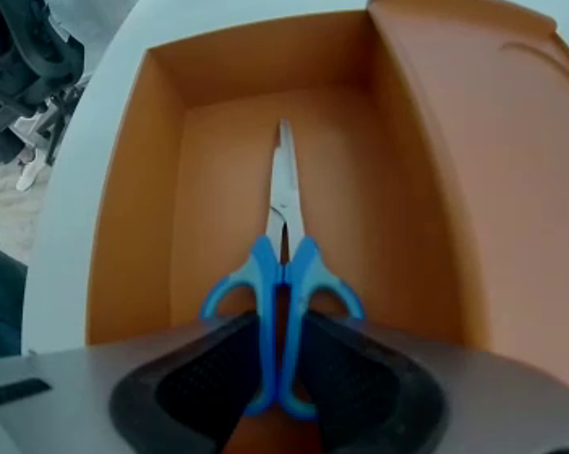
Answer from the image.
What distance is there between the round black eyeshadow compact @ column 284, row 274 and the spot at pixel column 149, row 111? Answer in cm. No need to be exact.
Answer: This image doesn't seem to have a round black eyeshadow compact in it.
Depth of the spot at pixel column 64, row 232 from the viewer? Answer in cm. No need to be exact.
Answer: About 14 cm.
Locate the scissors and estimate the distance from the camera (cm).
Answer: column 284, row 291, 12 cm
